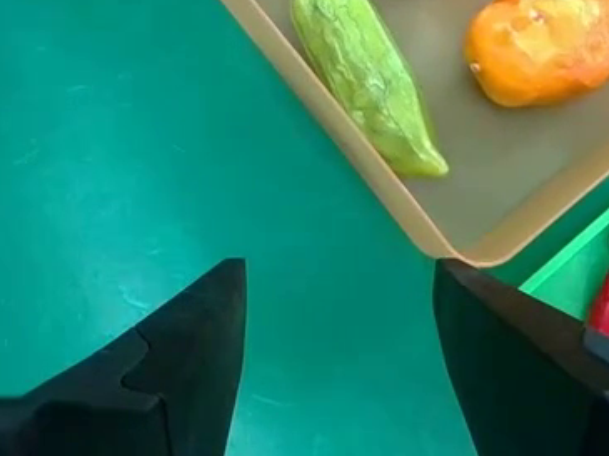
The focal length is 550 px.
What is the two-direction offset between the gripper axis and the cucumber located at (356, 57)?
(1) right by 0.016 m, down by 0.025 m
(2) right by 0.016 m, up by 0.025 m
2
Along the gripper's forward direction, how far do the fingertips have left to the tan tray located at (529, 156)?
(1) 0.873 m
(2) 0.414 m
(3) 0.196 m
3
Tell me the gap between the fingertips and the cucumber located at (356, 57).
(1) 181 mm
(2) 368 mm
1
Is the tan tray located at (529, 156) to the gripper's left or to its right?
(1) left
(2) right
2
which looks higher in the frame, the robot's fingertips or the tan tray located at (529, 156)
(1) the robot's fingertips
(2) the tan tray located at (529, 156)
2
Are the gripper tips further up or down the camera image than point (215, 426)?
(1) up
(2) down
1
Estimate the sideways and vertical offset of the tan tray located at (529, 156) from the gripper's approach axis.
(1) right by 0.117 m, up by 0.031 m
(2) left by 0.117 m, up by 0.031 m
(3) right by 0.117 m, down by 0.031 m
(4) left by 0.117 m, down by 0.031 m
3
